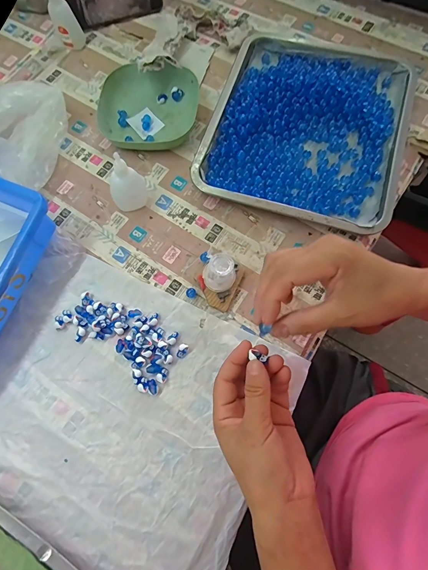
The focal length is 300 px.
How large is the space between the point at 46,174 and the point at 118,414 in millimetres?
331

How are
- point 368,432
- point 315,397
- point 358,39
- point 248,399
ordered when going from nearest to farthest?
point 248,399 < point 368,432 < point 315,397 < point 358,39

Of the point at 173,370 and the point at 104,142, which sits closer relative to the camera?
the point at 173,370

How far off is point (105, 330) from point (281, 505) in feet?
0.810

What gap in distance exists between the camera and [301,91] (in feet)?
1.486

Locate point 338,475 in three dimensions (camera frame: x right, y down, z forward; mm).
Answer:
(138, 217, 347)

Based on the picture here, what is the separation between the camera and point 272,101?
1.483ft

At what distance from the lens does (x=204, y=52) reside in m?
0.498

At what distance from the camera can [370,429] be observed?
0.375 meters

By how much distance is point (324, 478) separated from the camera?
360mm

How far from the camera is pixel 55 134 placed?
1.345 feet

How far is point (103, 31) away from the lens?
0.513 m

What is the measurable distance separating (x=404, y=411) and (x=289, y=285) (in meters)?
0.292

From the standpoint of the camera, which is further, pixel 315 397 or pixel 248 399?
pixel 315 397

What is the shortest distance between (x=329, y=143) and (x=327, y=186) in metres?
0.076

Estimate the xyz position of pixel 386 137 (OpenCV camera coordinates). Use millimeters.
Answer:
(234, -202, 445)

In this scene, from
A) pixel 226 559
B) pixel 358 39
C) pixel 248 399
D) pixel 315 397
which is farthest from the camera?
pixel 358 39

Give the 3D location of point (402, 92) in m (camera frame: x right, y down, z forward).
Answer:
(0.266, -0.274, 0.464)

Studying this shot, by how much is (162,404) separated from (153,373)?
36mm

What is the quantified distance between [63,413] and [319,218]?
386 mm

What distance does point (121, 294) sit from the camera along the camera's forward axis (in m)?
0.369

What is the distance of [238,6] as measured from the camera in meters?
0.561

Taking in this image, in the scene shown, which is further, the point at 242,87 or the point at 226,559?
the point at 242,87
